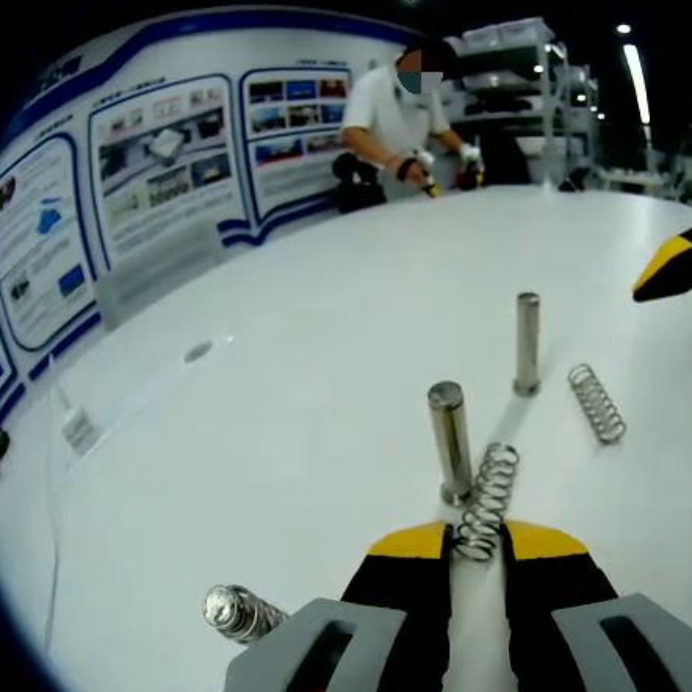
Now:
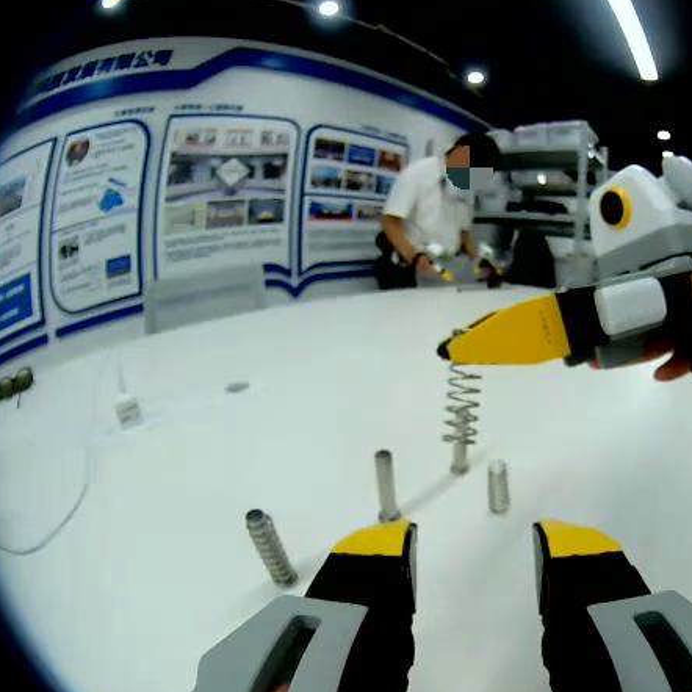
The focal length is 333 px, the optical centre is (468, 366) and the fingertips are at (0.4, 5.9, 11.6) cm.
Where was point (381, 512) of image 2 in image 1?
[444, 489]
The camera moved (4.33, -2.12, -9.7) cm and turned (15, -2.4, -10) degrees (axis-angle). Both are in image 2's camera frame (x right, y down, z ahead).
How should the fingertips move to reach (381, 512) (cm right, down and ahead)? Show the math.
Match in image 1: (444, 489)
Lens distortion: too large to triangulate
Estimated depth ≈ 21.1 cm
Right of the camera ≈ -6.1 cm
Down from the camera ≈ 10.2 cm
From the fingertips = (right, down, depth) - fingertips = (-6.1, 10.2, 21.1) - (0.4, 5.9, 11.6) = (-6.5, 4.3, 9.5) cm
Between the fingers? no
